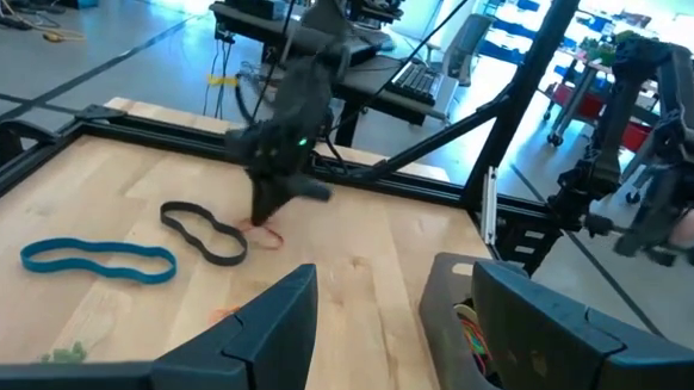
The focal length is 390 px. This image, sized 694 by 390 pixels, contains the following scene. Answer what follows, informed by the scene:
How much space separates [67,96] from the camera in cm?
260.9

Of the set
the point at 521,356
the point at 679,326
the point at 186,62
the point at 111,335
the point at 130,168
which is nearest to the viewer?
the point at 521,356

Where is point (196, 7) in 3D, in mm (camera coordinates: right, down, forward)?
(-1999, -2481, 5223)

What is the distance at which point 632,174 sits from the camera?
12.073ft

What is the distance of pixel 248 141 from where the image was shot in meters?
0.47

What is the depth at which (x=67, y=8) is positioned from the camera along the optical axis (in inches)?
166.72

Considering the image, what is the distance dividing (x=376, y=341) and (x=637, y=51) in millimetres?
678

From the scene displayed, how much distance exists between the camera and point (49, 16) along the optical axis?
389.4cm

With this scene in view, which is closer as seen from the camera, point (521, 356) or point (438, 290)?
point (521, 356)

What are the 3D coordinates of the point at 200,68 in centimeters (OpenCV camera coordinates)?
(-139.1, -120.3, 374.6)

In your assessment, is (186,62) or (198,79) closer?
(198,79)

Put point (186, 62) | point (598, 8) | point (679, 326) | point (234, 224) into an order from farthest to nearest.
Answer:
point (598, 8) > point (186, 62) > point (679, 326) > point (234, 224)

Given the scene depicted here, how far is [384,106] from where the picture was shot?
115.3 cm

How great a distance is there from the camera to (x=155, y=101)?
288.7cm

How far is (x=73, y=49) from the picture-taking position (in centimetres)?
332.0

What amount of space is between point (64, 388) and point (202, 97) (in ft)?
11.26

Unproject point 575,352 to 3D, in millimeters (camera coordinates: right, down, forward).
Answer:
(38, 26, 61)

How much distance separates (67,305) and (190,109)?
2777 millimetres

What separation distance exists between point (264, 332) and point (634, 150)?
463.9cm

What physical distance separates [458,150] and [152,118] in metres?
2.73

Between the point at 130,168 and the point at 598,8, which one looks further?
the point at 598,8

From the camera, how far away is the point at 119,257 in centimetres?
46.0

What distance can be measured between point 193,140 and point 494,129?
1.838 feet
